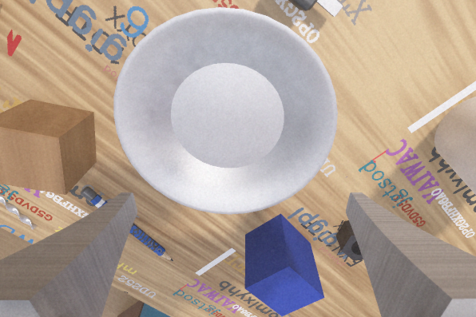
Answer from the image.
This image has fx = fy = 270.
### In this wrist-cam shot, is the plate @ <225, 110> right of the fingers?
no

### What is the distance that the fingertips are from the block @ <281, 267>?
I'd put it at 98 millimeters.

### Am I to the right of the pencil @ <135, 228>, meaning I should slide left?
yes

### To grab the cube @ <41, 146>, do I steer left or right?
Left for the cube @ <41, 146>.

